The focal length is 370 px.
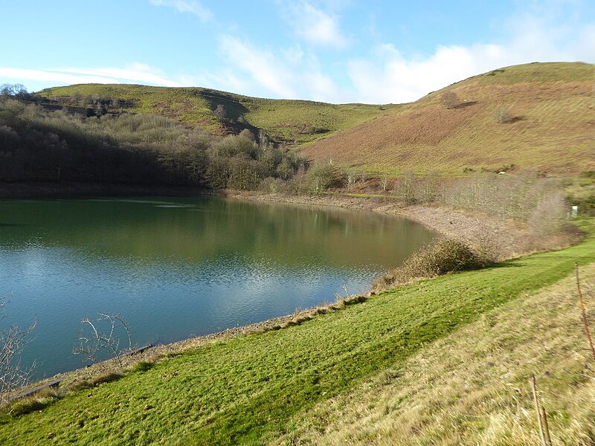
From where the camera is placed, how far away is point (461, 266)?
21734 millimetres

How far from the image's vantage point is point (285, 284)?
82.6 ft

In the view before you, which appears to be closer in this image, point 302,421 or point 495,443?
point 495,443

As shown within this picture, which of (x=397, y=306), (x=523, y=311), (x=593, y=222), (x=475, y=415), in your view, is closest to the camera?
(x=475, y=415)

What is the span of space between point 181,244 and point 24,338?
21080 mm

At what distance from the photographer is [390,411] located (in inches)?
253

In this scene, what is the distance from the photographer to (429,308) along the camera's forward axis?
1352 cm

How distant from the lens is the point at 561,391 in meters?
4.77

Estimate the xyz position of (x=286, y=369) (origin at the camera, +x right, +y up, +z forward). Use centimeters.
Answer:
(-28, -383, 976)

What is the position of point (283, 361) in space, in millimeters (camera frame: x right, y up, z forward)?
(-382, -3850, 10391)

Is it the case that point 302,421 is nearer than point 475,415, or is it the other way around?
point 475,415

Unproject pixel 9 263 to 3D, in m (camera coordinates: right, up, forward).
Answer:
(-20.68, -2.91, 26.86)

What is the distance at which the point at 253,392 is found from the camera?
8.79 meters

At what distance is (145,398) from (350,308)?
981 cm

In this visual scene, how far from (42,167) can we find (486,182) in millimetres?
85297

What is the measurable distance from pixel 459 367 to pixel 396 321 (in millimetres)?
4692

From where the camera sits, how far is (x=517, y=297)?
43.7ft

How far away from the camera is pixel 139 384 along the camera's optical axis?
10125 mm

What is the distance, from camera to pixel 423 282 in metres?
19.9

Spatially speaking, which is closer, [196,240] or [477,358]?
[477,358]

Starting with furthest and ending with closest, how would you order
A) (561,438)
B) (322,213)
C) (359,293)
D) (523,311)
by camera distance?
1. (322,213)
2. (359,293)
3. (523,311)
4. (561,438)

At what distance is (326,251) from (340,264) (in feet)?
17.7

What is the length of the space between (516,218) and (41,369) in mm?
43361
